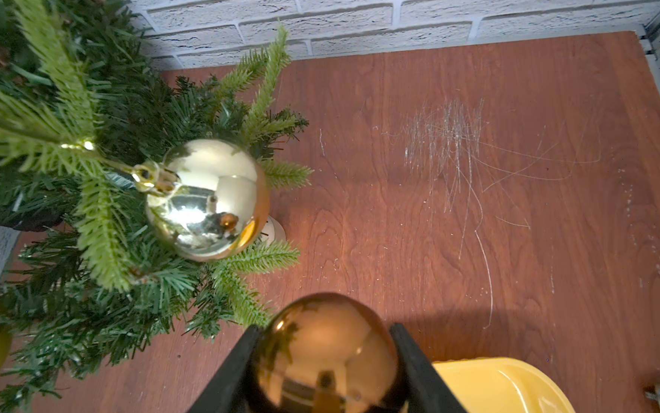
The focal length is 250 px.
* **point (360,108) depth value:** 17.3 inches
* **deeper of the shiny gold ball located at (207,200) and the worktop located at (486,207):** the worktop
* **farther of the yellow tray located at (501,391) and point (533,110):** point (533,110)
* **point (401,240) camera distance:** 14.3 inches
* **point (36,18) vs point (228,118) closest:** point (36,18)
